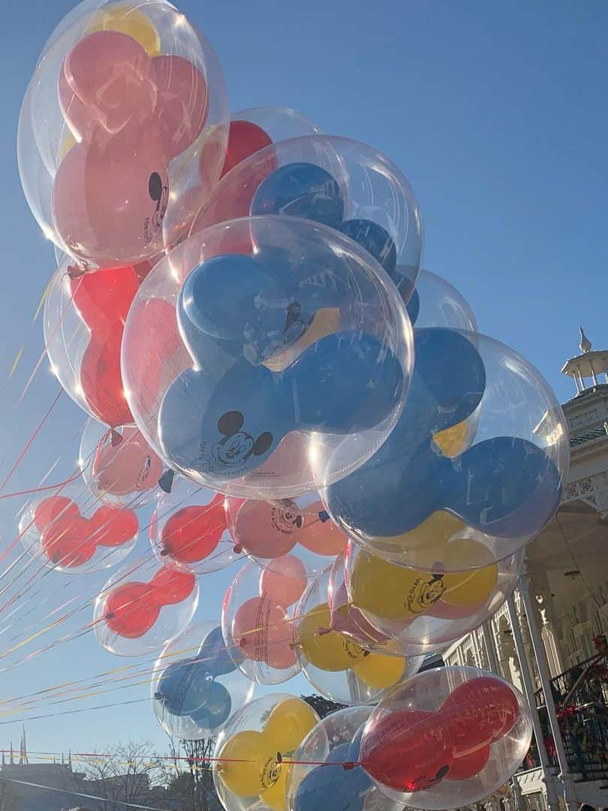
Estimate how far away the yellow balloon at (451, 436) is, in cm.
358.4
